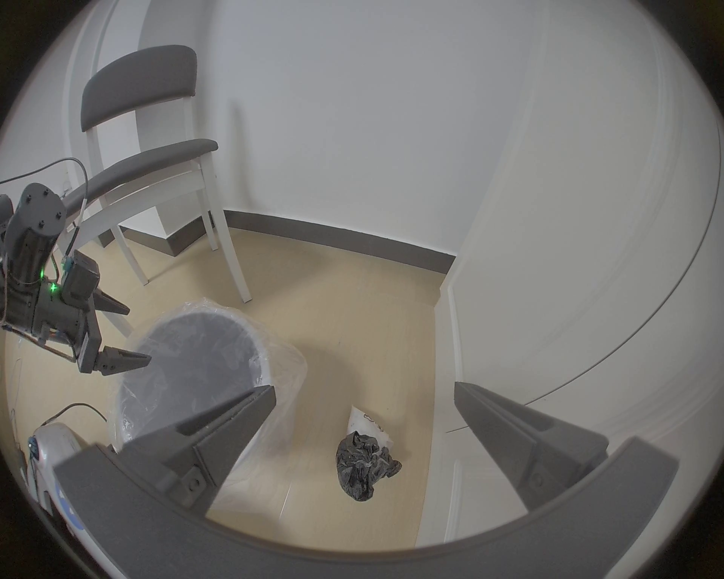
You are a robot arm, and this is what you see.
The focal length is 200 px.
Is it the case that the point at (284,306) lies farther from the camera than the point at (485,395)? Yes.
Which is nearer to us in this shot, the point at (447,213) or the point at (371,429)? Tell me briefly. The point at (371,429) is nearer.
Please tell me the depth of the point at (182,281) as seen from the camera. Give it in cm. Tell me briefly. About 55.8 cm.
Calculate the distance from the point at (182,281) to the point at (375,331). Give it in cm. Tell me briefly. About 71.8 cm.
Distance, the point at (371,429) to the point at (447,213)? Give it in cm. Tell me briefly. That's roughly 65.8 cm.
Can you tell how far the point at (375,331) is from the camera? Give it in cm. Tell me briefly. 54.5 cm.
